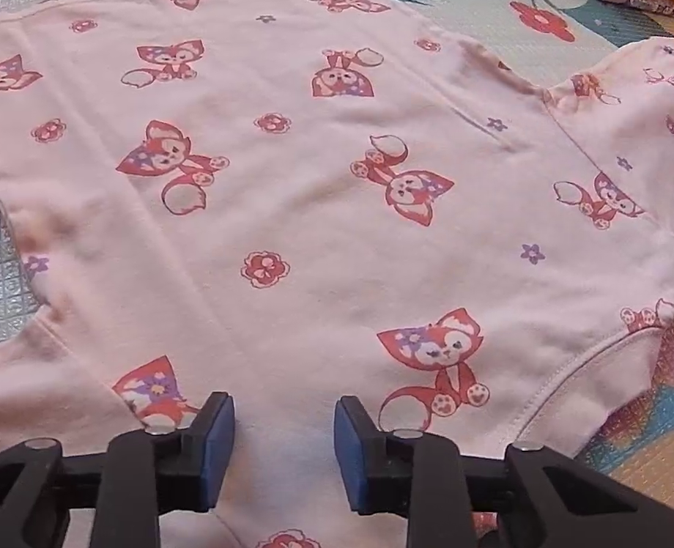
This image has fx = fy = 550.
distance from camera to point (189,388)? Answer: 16.8 centimeters.
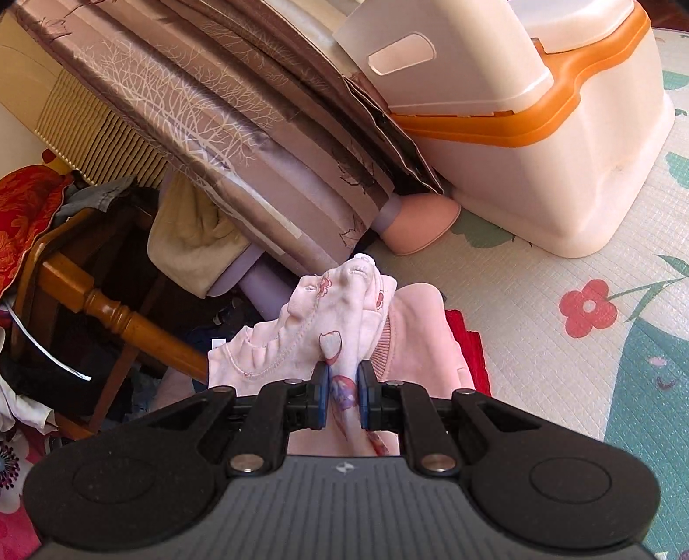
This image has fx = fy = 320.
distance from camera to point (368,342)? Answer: 14.9 centimeters.
